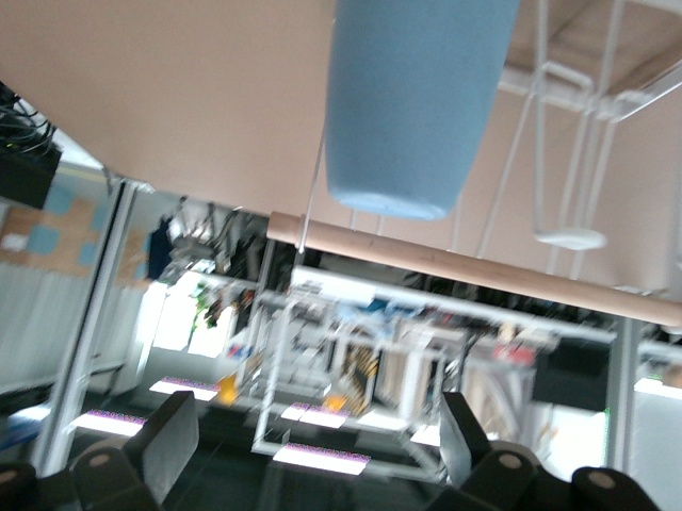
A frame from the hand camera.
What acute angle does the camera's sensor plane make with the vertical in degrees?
10
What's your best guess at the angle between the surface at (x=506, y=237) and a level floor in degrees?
0
